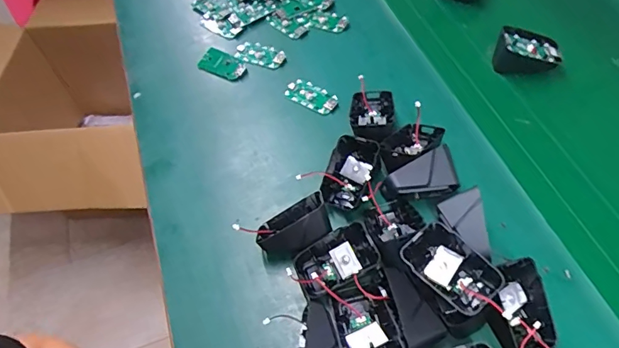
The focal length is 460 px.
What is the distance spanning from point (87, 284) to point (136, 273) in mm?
163

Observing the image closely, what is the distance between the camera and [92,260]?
4.249ft

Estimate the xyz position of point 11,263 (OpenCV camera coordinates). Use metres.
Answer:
(-0.875, 0.264, 1.336)

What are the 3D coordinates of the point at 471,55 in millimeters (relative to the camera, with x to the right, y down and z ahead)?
(198, -145, 565)

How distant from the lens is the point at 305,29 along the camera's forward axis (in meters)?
0.60

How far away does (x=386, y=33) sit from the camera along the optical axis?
1.914 feet

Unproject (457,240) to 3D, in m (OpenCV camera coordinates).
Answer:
(0.115, 0.052, 0.360)

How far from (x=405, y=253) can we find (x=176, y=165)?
0.26m

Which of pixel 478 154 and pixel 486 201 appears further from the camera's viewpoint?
pixel 478 154

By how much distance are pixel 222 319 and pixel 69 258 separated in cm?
109.9

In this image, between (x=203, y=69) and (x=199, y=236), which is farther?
(x=203, y=69)

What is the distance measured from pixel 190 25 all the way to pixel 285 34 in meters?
0.14

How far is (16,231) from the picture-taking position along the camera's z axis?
1334mm

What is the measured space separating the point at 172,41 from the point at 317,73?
208 millimetres

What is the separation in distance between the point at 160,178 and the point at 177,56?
185mm

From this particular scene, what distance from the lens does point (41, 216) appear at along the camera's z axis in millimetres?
1333

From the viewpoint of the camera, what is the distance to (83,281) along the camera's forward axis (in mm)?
1288

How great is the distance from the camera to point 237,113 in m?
0.53

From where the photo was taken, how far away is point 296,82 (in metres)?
0.54

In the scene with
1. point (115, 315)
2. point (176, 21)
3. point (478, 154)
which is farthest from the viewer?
point (115, 315)

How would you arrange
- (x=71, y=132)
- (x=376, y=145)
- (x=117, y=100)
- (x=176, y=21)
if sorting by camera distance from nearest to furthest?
(x=376, y=145), (x=176, y=21), (x=71, y=132), (x=117, y=100)

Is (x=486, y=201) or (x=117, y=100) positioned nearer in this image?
(x=486, y=201)

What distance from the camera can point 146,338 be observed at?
1135 mm
